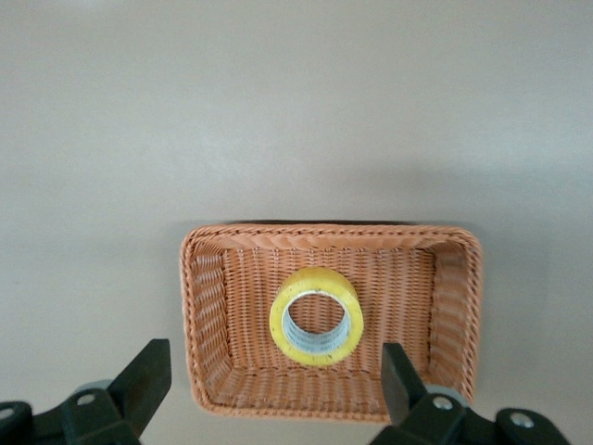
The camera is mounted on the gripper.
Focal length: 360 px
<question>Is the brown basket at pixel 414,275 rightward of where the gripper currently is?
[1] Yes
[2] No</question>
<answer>1</answer>
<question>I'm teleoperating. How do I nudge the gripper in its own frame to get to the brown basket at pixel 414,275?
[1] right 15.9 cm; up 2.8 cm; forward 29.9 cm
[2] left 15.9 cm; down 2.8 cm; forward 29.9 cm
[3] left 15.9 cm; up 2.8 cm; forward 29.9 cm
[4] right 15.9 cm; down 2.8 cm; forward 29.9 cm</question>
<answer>4</answer>
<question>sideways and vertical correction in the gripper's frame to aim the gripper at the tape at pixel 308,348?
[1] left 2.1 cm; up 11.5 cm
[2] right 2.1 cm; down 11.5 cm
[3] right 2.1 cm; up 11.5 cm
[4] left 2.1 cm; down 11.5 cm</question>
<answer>2</answer>
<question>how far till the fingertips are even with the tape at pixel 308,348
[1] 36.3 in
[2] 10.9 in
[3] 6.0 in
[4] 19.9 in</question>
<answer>2</answer>
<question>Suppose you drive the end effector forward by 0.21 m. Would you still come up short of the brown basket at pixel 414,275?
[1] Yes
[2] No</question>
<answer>1</answer>
